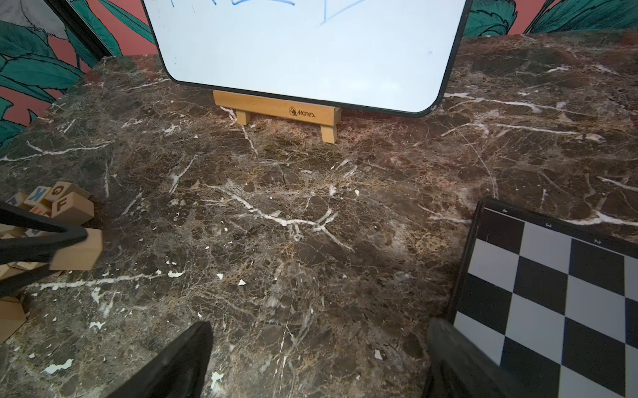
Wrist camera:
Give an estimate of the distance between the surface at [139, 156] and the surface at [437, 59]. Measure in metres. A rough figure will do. 0.46 m
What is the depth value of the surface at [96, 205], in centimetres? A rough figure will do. 35 cm
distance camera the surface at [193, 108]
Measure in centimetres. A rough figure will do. 43 cm
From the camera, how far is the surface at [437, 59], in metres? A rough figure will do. 0.22 m
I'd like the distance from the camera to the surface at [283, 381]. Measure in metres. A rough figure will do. 0.20 m
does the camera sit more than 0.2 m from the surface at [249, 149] yes
